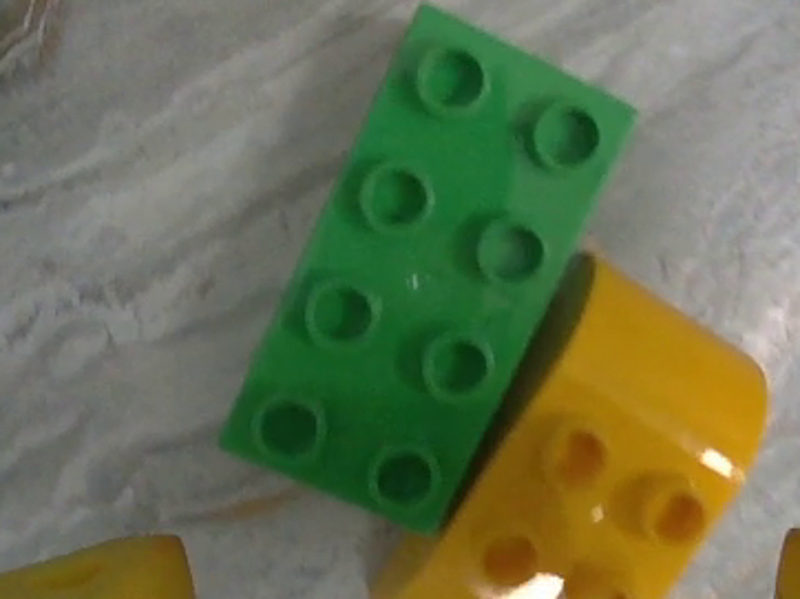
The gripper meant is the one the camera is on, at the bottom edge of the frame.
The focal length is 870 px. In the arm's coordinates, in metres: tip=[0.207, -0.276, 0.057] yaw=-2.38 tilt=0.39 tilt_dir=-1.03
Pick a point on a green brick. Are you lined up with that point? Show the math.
Green brick: at (485, 153)
Where the gripper would land: (465, 507)
Gap right in the picture ≈ 0.002 m
Gap up in the picture ≈ 0.047 m
Picture right, in the arm's axes = (cos(yaw), sin(yaw)) = (cos(-2.38), sin(-2.38)) = (-0.724, -0.690)
Picture up, in the arm's axes = (-sin(yaw), cos(yaw)) = (0.690, -0.724)
Move = gap right × picture right + gap up × picture up = 0.002 × (-0.724, -0.690) + 0.047 × (0.690, -0.724) = (0.031, -0.035) m
Target = tip + move = (0.207, -0.276) + (0.031, -0.035) = (0.238, -0.311) m
Distance to move = √(0.031² + (-0.035)²) = 0.047 m
Lined up (within 0.02 m)? 0.047 ≥ 0.02, so no
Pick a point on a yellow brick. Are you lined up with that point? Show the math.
Yellow brick: at (622, 458)
Where the gripper would land: (465, 507)
Gap right in the picture ≈ 0.021 m
Gap up in the picture ≈ 0.006 m
Picture right, in the arm's axes = (cos(yaw), sin(yaw)) = (cos(-2.38), sin(-2.38)) = (-0.724, -0.690)
Picture up, in the arm's axes = (-sin(yaw), cos(yaw)) = (0.690, -0.724)
Move = gap right × picture right + gap up × picture up = 0.021 × (-0.724, -0.690) + 0.006 × (0.690, -0.724) = (-0.011, -0.019) m
Target = tip + move = (0.207, -0.276) + (-0.011, -0.019) = (0.196, -0.295) m
Distance to move = √((-0.011)² + (-0.019)²) = 0.022 m
Lined up (within 0.02 m)? 0.022 ≥ 0.02, so no
